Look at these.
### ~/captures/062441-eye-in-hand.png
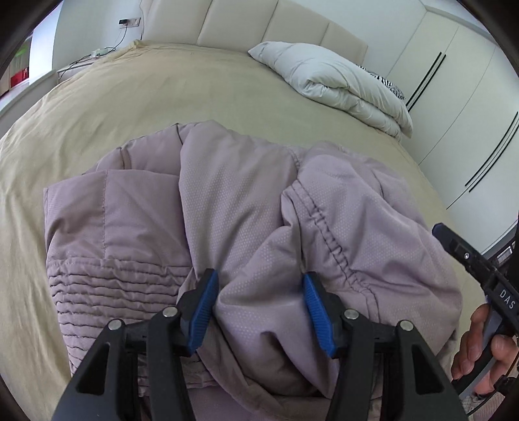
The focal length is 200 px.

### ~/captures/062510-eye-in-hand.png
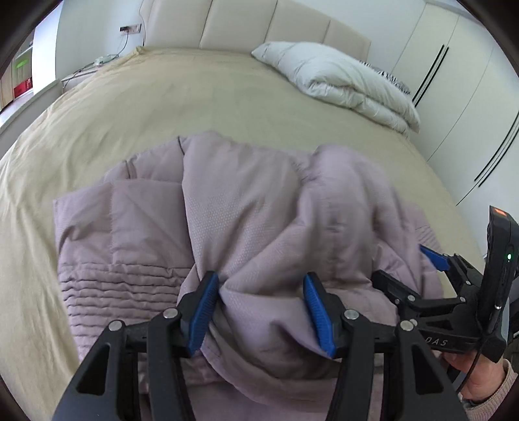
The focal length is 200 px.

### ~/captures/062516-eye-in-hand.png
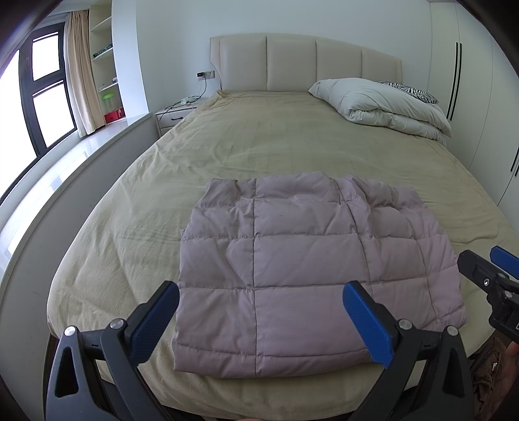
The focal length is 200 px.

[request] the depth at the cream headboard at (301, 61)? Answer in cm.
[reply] 140.9 centimetres
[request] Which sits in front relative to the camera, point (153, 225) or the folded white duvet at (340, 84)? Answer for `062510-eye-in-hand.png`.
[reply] Point (153, 225)
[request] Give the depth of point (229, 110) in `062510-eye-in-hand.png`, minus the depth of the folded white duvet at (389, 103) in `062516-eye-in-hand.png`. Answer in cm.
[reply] -42.0 centimetres
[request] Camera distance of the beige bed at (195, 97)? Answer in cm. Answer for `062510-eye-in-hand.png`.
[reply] 41.3 centimetres
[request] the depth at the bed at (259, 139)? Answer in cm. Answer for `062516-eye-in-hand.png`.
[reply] 71.2 centimetres
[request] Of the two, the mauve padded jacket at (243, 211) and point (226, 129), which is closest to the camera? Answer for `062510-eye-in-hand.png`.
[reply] The mauve padded jacket at (243, 211)
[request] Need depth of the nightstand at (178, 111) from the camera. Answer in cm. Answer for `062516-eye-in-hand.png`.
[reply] 167.0 centimetres
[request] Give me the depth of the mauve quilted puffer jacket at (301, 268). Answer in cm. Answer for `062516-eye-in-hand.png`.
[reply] 20.3 centimetres
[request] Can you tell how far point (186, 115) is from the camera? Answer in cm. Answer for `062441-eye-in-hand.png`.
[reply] 32.3 centimetres
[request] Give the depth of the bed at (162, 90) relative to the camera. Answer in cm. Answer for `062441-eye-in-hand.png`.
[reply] 36.8 centimetres
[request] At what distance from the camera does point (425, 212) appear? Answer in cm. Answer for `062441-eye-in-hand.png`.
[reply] 47.4 centimetres
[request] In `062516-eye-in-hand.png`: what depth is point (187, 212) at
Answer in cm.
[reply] 39.9 centimetres
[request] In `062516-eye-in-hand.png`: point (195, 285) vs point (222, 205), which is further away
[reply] Point (222, 205)
